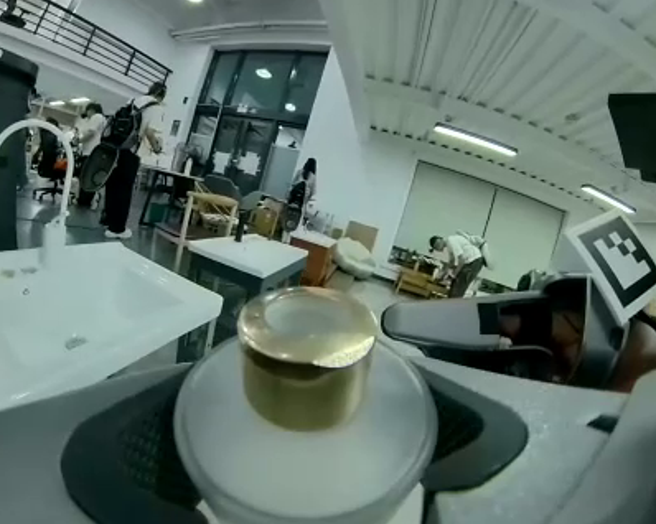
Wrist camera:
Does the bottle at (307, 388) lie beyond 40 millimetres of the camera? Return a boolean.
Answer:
True
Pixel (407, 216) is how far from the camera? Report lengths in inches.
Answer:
It's 188 inches away.
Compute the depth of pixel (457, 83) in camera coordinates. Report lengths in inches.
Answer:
Around 90 inches.
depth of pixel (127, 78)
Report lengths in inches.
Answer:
About 148 inches.
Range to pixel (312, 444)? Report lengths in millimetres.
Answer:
It's 70 millimetres away.
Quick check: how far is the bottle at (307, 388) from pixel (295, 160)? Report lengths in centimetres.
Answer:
Estimated: 561 centimetres.
